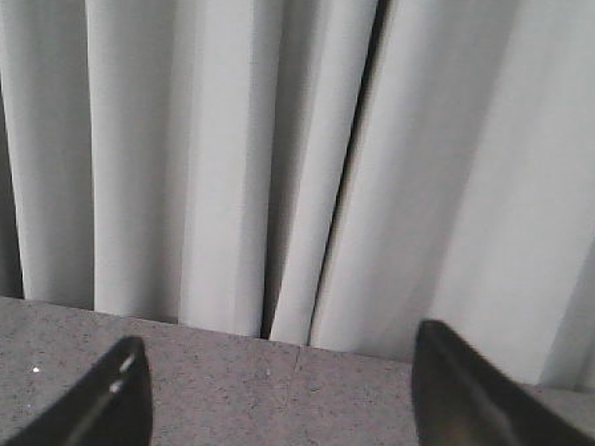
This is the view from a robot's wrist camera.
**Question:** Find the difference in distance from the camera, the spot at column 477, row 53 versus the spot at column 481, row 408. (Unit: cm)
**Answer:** 48.0cm.

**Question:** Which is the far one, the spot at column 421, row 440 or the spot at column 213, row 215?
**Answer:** I'd go with the spot at column 213, row 215.

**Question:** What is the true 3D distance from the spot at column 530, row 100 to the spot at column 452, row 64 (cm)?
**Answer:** Looks like 7.6cm.

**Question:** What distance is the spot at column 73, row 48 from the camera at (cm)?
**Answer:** 61.7cm, roughly.

